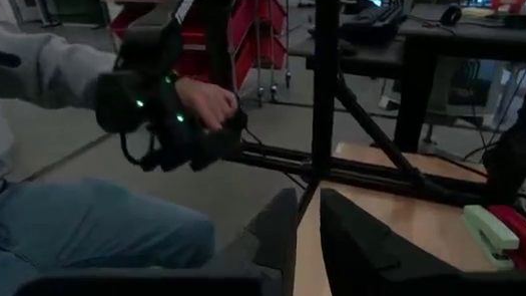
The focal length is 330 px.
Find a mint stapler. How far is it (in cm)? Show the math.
Position in the image: (496, 239)
Edge pixels: (480, 246), (503, 223)
Apparent size = sqrt((503 - 480)**2 + (246 - 223)**2) = 33 px
Physical size ~ 5.5 cm
Distance = focal length * physical size / apparent size = 330 * 5.5 / 33 = 55.0 cm
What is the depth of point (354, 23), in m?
1.076
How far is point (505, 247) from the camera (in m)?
0.511
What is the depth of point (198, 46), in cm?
252.6
